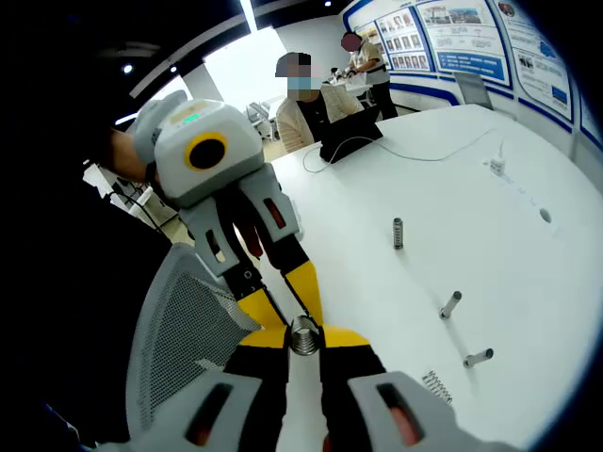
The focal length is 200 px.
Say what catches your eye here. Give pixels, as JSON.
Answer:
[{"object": "loose spare spring", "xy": [434, 384]}]

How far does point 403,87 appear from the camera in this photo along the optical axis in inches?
91.44

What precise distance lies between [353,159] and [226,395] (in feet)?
1.868

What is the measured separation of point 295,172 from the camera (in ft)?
1.939

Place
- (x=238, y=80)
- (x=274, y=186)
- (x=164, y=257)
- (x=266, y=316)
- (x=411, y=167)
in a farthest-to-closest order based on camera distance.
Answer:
(x=238, y=80) → (x=411, y=167) → (x=164, y=257) → (x=274, y=186) → (x=266, y=316)

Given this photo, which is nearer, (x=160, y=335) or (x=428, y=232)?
(x=160, y=335)

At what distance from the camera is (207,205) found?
0.445ft

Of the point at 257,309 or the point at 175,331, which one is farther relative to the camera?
the point at 175,331

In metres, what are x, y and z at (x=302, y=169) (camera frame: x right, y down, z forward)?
(-0.008, -0.195, 0.588)

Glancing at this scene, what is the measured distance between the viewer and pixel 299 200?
477mm

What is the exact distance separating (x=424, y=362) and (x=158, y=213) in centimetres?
384.0

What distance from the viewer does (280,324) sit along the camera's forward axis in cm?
11.7

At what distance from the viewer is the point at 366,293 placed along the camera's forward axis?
257mm

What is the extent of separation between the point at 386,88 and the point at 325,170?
2113 mm

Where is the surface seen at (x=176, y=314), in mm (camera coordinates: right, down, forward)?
(-183, 116, 221)

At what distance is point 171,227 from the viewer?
282.1 cm

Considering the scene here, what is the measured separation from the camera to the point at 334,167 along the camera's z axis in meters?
0.529

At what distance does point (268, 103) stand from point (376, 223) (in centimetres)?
411.6
